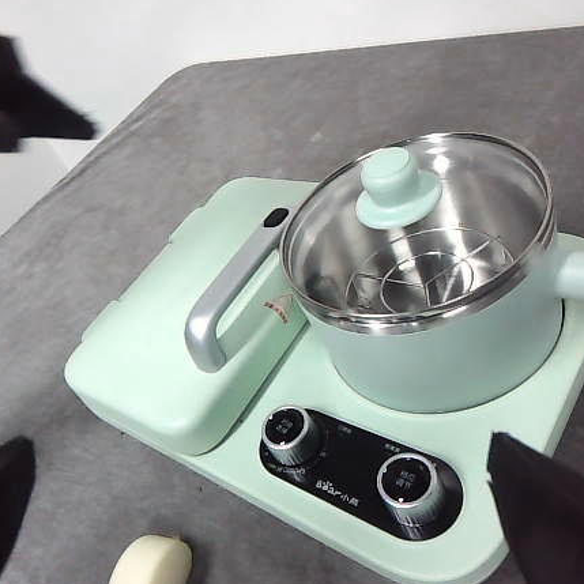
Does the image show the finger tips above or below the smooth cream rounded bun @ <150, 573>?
above
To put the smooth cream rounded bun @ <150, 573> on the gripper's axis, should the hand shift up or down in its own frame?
down
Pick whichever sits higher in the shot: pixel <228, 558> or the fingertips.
the fingertips
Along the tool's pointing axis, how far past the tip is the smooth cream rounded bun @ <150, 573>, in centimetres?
20.2
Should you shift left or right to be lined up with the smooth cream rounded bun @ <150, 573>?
left
